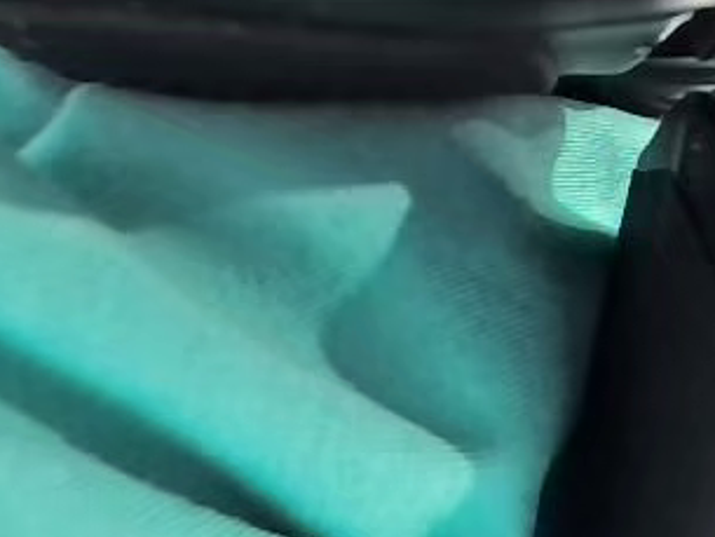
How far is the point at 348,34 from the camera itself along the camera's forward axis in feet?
0.206

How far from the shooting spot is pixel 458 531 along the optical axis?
62 millimetres

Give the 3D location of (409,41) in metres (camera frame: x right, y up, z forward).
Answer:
(0.005, 0.021, 0.063)

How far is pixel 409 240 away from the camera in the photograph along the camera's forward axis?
67mm

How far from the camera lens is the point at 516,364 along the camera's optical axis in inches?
2.58

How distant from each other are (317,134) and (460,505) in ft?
0.124

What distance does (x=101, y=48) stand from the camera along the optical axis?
6.9 centimetres

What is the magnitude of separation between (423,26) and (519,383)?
3.4 centimetres

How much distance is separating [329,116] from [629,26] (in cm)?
3.0

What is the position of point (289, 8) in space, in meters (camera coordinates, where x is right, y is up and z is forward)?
(-0.006, 0.022, 0.060)

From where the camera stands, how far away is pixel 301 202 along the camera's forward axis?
67 mm

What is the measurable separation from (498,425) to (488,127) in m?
0.031

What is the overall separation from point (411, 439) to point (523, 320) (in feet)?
0.052

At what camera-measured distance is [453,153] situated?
0.071 metres

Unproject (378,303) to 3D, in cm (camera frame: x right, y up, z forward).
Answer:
(0.2, -0.3, 6.6)

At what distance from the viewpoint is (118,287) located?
0.061m

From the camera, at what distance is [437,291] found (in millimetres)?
66
